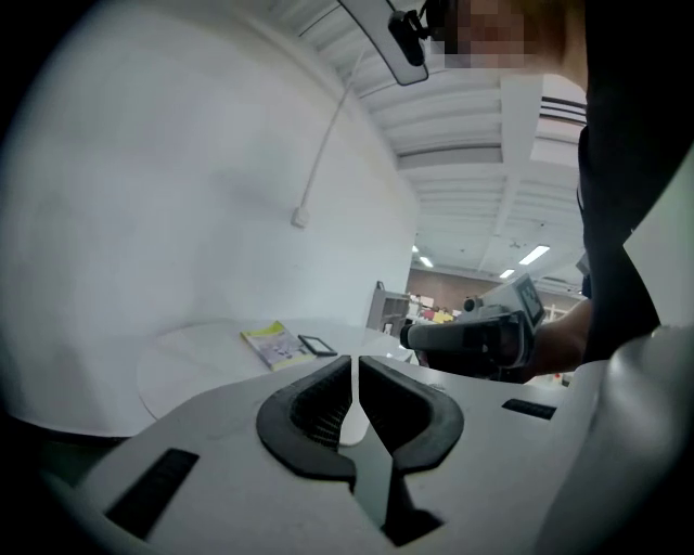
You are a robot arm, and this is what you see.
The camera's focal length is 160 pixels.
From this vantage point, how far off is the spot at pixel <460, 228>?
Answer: 9.5 feet.
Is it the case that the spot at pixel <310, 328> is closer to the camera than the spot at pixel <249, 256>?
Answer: No.
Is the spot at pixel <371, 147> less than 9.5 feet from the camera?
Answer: Yes.
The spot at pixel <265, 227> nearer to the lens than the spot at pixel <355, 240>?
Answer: Yes.
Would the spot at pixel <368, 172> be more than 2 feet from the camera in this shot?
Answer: Yes.
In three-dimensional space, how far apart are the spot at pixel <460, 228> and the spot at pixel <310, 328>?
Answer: 11.3 feet.
